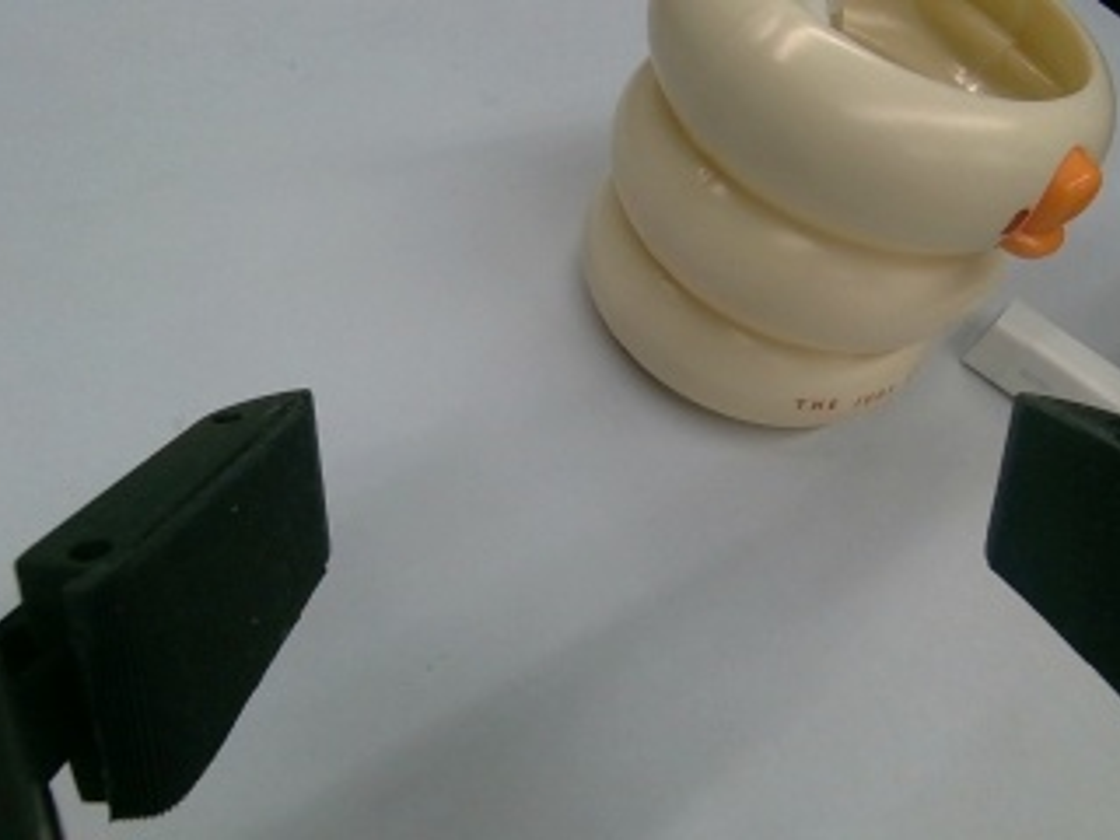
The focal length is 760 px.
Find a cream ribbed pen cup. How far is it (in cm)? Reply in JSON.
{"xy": [862, 138], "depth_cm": 13.5}
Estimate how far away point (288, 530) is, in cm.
8.6
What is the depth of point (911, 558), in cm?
19.9
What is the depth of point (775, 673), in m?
0.172
